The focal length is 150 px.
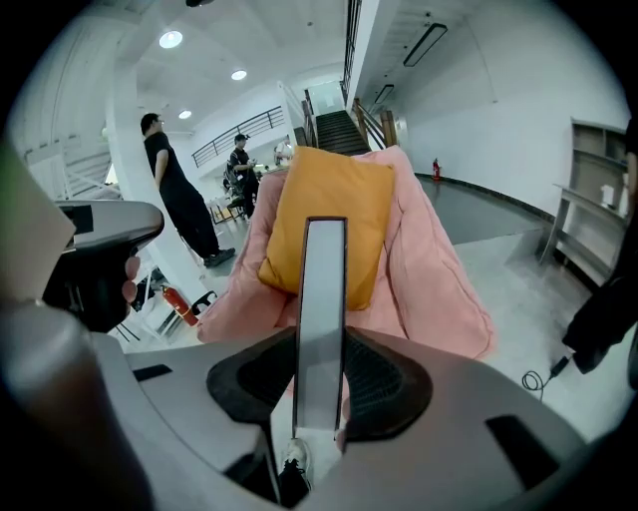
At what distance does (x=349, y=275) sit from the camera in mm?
433

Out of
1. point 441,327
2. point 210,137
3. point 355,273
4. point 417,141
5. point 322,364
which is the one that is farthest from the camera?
point 210,137

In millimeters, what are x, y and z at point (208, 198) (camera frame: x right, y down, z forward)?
(-4314, -2176, 4822)

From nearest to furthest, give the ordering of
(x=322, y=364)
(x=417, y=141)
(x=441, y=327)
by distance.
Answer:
1. (x=322, y=364)
2. (x=441, y=327)
3. (x=417, y=141)

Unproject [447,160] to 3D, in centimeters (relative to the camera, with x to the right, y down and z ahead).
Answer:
(236.1, -176.7, 204.6)

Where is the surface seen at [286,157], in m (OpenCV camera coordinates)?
(-0.771, -2.191, 3.002)

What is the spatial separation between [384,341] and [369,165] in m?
0.524

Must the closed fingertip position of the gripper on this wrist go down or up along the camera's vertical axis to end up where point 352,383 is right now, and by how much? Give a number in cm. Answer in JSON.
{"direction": "down", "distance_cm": 4.2}

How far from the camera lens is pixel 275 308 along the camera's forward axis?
1.429 feet

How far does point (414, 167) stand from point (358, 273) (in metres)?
4.352

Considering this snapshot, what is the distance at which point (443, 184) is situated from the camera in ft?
7.448

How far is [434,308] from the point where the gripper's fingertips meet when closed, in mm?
248

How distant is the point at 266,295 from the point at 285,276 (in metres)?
0.082

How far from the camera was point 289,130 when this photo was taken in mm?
1900

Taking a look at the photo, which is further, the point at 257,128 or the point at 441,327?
the point at 257,128

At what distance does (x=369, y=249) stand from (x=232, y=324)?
41.9 centimetres

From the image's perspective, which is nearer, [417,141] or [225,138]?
[417,141]

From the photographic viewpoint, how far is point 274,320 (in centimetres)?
41.3

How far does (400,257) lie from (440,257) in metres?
0.112

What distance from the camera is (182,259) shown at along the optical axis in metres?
1.069

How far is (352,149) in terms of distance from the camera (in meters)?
2.954

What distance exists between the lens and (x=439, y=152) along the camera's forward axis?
2170mm

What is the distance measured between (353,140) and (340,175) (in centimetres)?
375.6

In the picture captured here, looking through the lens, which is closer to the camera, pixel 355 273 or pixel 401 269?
pixel 401 269

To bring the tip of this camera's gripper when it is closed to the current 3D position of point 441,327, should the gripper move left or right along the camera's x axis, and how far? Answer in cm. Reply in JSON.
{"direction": "right", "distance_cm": 20.9}

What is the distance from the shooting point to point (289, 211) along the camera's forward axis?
422mm

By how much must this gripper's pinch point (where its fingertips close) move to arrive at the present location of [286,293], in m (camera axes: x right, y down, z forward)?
(-0.111, 0.082, 0.394)
